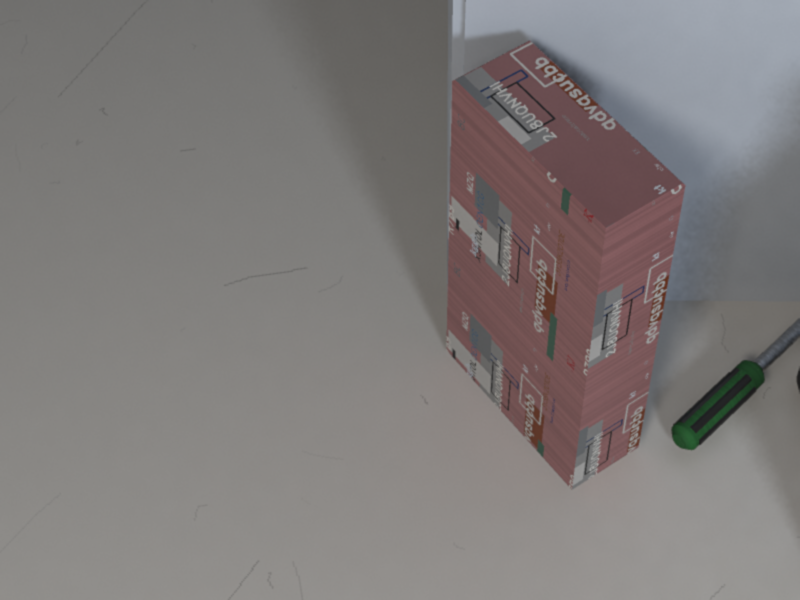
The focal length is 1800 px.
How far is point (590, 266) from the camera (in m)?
0.655
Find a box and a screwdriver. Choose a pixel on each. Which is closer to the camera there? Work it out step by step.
Box: at (556, 259), depth ~ 67.6 cm
Screwdriver: at (729, 394), depth ~ 78.3 cm
Compare the depths: 67.6 < 78.3
Closer: box
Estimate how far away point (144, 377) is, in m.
0.808
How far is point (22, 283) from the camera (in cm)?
84.1
